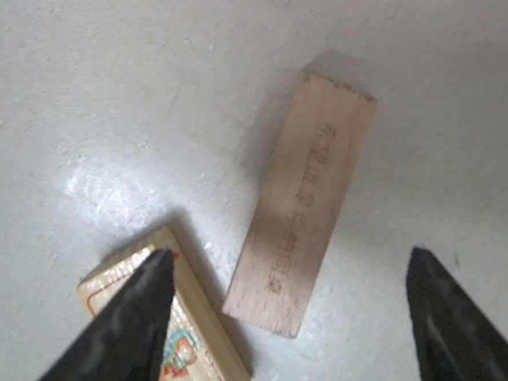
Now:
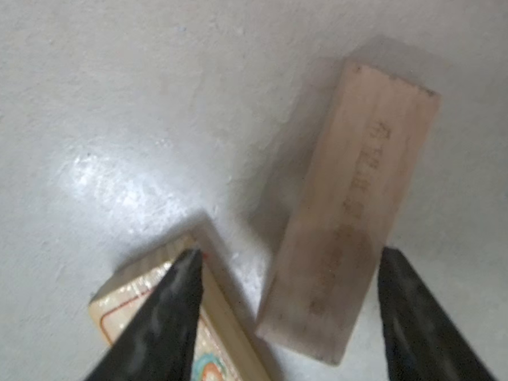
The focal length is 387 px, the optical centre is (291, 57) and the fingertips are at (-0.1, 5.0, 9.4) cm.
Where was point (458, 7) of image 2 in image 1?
[397, 25]
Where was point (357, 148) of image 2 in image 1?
[307, 147]
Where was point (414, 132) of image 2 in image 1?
[355, 132]
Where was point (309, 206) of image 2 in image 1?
[267, 199]
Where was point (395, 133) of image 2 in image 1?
[340, 133]
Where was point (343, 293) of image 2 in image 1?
[298, 274]
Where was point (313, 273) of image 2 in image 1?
[271, 257]
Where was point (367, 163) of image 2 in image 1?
[316, 160]
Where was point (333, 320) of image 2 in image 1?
[289, 298]
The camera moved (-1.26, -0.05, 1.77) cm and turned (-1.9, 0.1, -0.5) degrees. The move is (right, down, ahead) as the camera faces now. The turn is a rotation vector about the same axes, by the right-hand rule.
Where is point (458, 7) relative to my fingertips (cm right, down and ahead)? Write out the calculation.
Same point in image 1: (397, 25)
Lens distortion: small
Corrected for the turn = (397, 25) rotated by (1.9, -0.1, 0.5) degrees = (397, 13)
Disparity in x = 397 - 458 = -61 px
Pixels from centre = 397 - 291 = 106 px
Depth = (focal length * move right - pixels from centre * move ahead) / disparity = (387 * (-1.26) - 106 * 1.77) / (-61) = (-487.62 - 187.62) / (-61) = -675.24 / (-61) = 11.1 cm
Right of the camera = (x - centre x) * depth / focal length = (458 - 291) * 11.1 / 387 = 4.8 cm
Down from the camera = (y - centre y) * depth / focal length = (7 - 57) * 11.1 / 387 = -1.4 cm
Offset = (right, down, depth) - fingertips = (4.8, -1.4, 11.1) - (-0.1, 5.0, 9.4) = (4.9, -6.4, 1.7) cm
Would the fingertips close on that exact spot? no
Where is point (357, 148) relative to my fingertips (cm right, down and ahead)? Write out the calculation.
Same point in image 1: (307, 147)
Lens distortion: small
Corrected for the turn = (307, 147) rotated by (1.9, -0.1, 0.5) degrees = (305, 134)
Disparity in x = 305 - 357 = -52 px
Pixels from centre = 305 - 291 = 14 px
Depth = (focal length * move right - pixels from centre * move ahead) / disparity = (387 * (-1.26) - 14 * 1.77) / (-52) = (-487.62 - 24.78) / (-52) = -512.4 / (-52) = 9.9 cm
Right of the camera = (x - centre x) * depth / focal length = (357 - 291) * 9.9 / 387 = 1.7 cm
Down from the camera = (y - centre y) * depth / focal length = (148 - 57) * 9.9 / 387 = 2.3 cm
Offset = (right, down, depth) - fingertips = (1.7, 2.3, 9.9) - (-0.1, 5.0, 9.4) = (1.8, -2.7, 0.5) cm
Would the fingertips close on that exact spot? no
